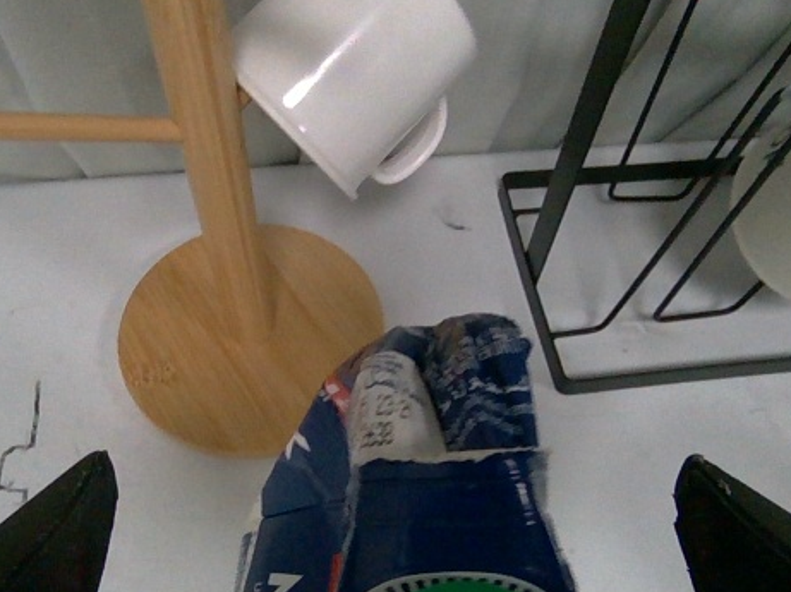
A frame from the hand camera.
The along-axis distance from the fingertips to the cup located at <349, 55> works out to 14.2 centimetres.
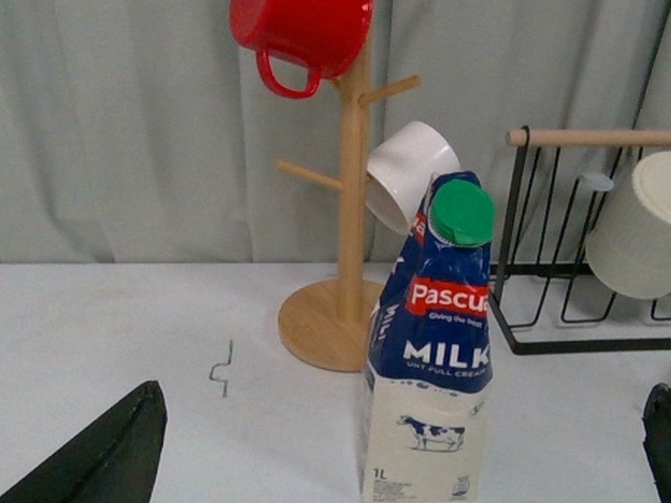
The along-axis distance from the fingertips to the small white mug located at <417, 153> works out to 36.8 centimetres.
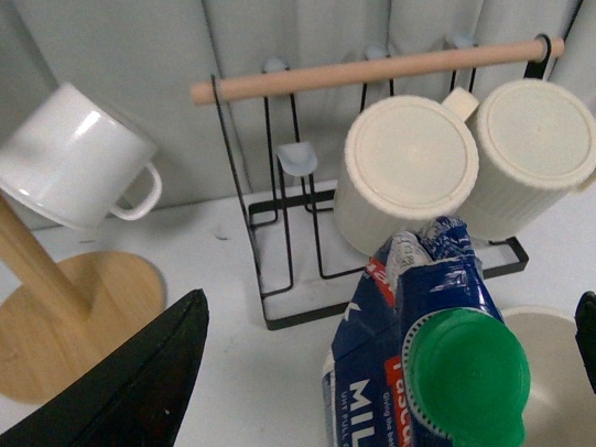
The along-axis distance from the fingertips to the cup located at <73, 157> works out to 15.0 centimetres.
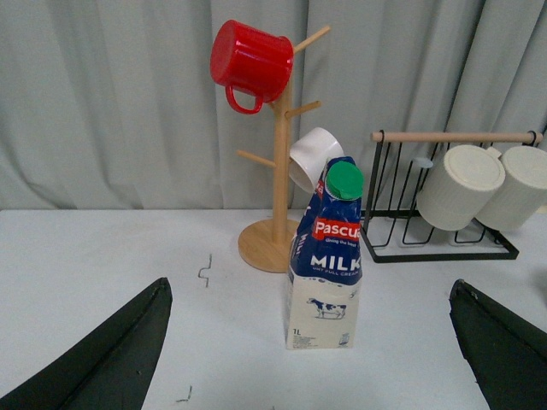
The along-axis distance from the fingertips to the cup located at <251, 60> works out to 29.5 centimetres.
